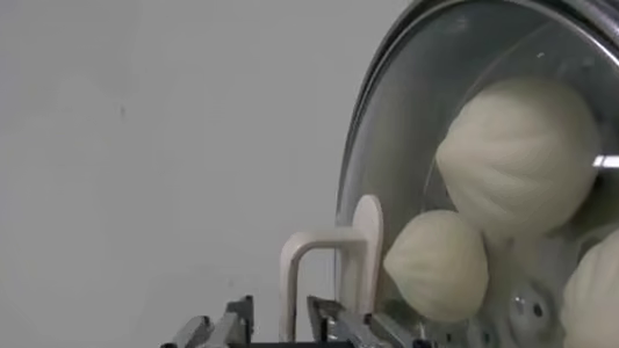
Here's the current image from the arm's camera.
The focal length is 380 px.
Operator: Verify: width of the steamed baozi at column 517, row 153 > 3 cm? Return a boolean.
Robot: true
